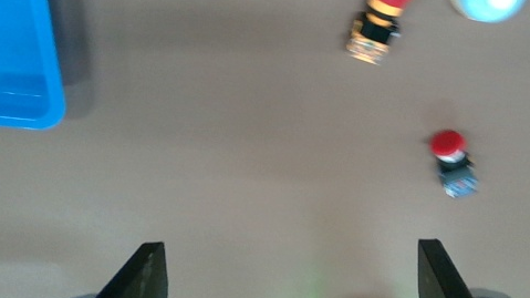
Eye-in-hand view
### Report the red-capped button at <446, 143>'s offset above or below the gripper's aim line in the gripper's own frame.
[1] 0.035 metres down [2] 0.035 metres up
1

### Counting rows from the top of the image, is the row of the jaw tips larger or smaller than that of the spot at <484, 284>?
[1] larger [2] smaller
2

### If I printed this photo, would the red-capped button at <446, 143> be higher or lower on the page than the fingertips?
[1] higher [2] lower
1

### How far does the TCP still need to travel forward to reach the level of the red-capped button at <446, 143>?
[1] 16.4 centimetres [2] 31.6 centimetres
2

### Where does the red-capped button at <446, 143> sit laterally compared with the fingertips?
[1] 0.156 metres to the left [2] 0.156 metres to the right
2

